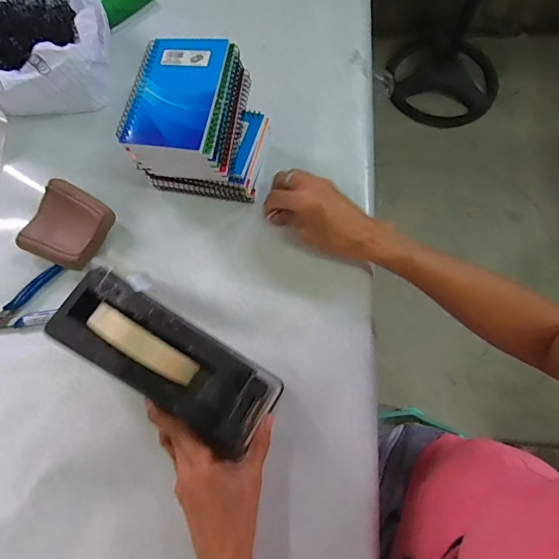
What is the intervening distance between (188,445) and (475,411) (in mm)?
1131

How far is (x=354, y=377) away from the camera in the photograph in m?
0.399

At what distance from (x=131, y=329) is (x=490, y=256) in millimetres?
1446

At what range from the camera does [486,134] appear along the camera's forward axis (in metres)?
1.362

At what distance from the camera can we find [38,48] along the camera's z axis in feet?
1.397

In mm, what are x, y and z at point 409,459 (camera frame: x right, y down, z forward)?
(164, 227, 496)

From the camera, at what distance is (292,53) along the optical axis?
1.800 ft

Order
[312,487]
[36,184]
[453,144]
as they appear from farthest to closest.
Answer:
[453,144] > [36,184] > [312,487]

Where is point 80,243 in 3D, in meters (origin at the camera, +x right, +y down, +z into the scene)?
(-0.219, -0.040, 0.433)

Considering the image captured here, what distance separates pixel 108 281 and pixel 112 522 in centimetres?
23.0

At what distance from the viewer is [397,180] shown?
148.4 centimetres

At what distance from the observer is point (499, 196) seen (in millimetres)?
1394

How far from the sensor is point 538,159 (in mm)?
1394

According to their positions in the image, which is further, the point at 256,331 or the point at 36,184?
the point at 36,184

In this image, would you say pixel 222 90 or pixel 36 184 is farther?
pixel 36 184

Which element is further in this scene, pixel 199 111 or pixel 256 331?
pixel 256 331

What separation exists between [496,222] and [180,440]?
1.409 meters

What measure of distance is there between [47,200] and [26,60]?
149 mm

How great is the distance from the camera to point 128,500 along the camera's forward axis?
1.238ft

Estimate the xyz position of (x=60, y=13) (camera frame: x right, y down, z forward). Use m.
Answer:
(-0.263, -0.319, 0.473)

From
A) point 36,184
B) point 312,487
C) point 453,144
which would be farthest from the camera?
point 453,144

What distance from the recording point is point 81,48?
445 millimetres

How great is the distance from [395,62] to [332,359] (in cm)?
156.3
